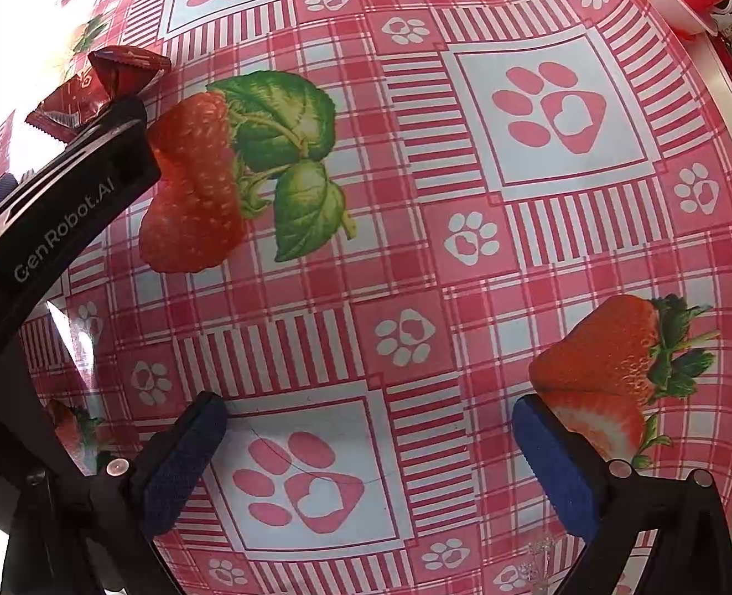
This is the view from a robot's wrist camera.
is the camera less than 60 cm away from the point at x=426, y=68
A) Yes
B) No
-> A) Yes
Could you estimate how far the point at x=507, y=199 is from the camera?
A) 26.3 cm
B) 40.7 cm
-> A) 26.3 cm
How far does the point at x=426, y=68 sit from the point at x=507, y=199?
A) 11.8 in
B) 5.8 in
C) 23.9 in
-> B) 5.8 in
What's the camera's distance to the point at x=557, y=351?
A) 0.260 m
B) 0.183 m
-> A) 0.260 m
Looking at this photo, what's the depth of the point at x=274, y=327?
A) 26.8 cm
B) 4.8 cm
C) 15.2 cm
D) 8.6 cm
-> A) 26.8 cm
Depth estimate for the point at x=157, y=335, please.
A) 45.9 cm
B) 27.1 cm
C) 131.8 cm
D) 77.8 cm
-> B) 27.1 cm
